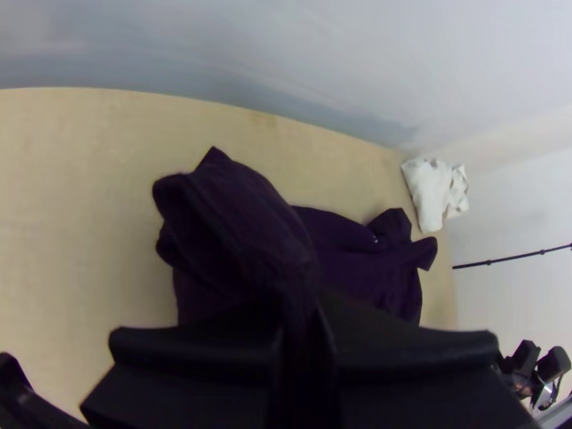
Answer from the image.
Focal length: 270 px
(1) Is the point at (x=268, y=128) out past 20 cm from the camera?
Solution: Yes.
(2) Between the point at (x=405, y=82) and the point at (x=455, y=199), what's the distance? Roughly is fine.
Solution: 35 cm.
(3) How far is the point at (x=268, y=128) to the point at (x=314, y=84)? Roughly is fine.
Solution: 22 cm.
(4) Which is nearer in depth, the point at (x=455, y=199) or the point at (x=488, y=208)?
Solution: The point at (x=455, y=199).
(5) Depth of the point at (x=476, y=313) from the viewer? Roughly is fine.
Solution: 153 cm.
